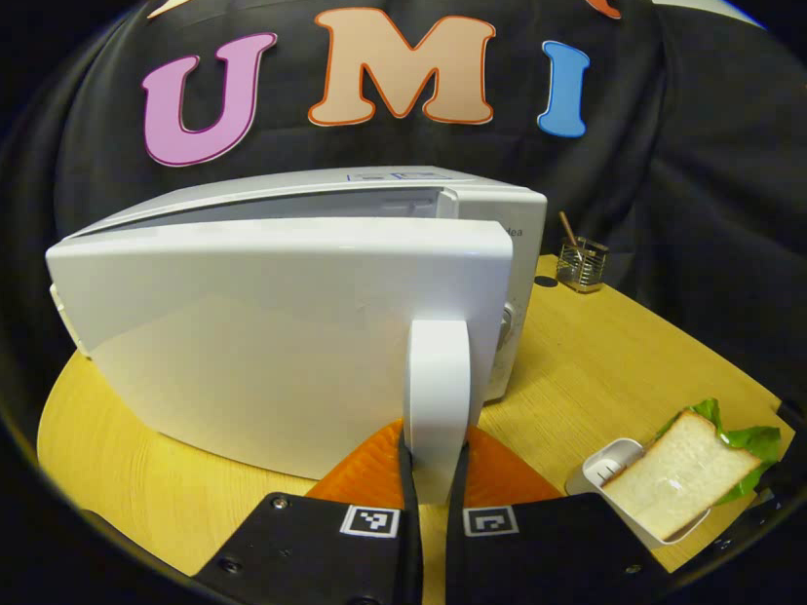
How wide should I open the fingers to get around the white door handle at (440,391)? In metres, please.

0.023m.

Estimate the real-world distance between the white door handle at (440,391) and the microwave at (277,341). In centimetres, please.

7.9cm.

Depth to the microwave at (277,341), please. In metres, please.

0.128m.

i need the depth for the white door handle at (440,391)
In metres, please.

0.103m.

